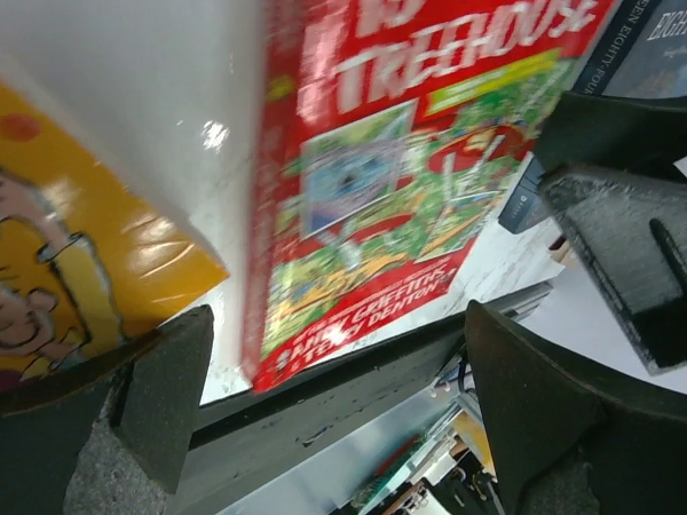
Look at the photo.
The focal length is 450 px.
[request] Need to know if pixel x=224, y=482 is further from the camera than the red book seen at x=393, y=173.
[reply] Yes.
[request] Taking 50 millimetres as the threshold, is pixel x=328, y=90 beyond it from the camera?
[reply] Yes.
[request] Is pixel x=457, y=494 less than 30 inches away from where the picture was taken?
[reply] No.
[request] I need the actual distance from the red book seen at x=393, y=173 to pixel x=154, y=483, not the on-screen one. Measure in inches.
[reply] Straight line: 4.3 inches.
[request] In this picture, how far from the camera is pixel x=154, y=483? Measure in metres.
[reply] I'd say 0.101 metres.
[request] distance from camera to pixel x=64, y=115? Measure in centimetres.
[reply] Roughly 8.8 centimetres.
